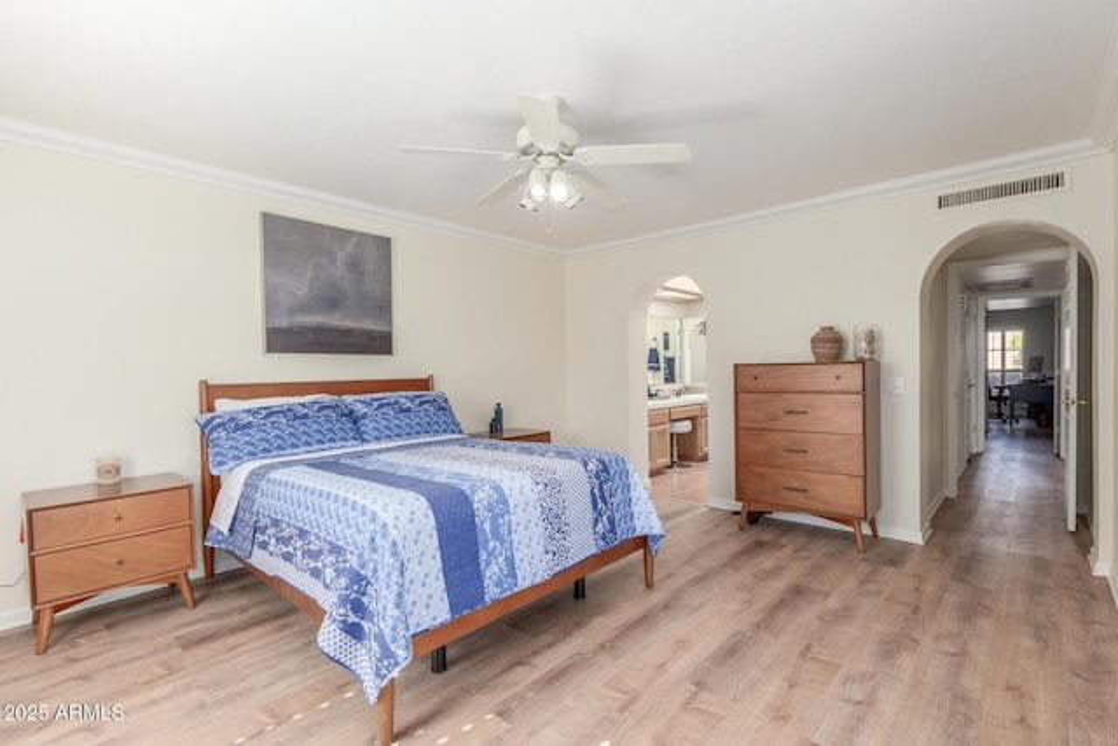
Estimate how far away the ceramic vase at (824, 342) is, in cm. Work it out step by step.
Opposite edges: (826, 325), (826, 363)
Physical span ~ 26.6 cm
Span in pixels = 363 - 325 = 38 px
Focal length ~ 570 px
Distance from the camera = focal length * physical span / span in pixels = 570 * 26.6 / 38 = 399.0 cm
